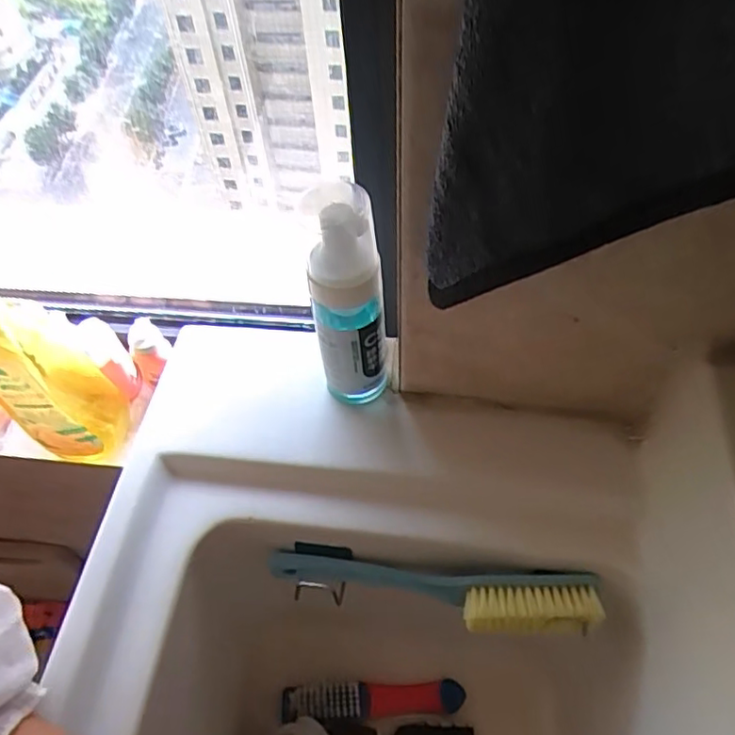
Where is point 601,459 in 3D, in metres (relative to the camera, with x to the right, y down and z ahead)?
(0.164, 0.064, 0.427)

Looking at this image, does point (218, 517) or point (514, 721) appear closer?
point (218, 517)

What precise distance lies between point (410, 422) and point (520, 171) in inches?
9.67

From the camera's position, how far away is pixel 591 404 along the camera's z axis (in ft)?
1.453

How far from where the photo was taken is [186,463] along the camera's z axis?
0.443m

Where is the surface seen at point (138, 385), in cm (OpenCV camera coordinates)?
(-25.7, 2.1, 68.4)

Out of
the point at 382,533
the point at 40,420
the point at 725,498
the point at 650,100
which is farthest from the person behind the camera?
the point at 40,420

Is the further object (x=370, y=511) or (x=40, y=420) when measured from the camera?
(x=40, y=420)

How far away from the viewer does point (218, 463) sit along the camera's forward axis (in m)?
0.439

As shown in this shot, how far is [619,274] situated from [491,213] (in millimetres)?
113

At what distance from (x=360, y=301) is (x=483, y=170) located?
0.460ft

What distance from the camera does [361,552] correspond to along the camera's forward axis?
0.438 m

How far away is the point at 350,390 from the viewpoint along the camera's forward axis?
1.472 feet

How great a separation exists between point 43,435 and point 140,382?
116 mm

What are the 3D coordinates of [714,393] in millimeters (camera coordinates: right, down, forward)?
(207, 15, 364)

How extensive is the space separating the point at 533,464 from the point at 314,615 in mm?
239

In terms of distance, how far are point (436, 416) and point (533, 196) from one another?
0.237 meters

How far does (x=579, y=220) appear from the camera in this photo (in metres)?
0.233

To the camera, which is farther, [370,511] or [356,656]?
[356,656]

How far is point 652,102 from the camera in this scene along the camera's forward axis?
0.662ft

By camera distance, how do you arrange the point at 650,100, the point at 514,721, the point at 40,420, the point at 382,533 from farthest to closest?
the point at 40,420
the point at 514,721
the point at 382,533
the point at 650,100

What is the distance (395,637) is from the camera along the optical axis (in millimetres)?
533

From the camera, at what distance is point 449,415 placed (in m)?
0.453
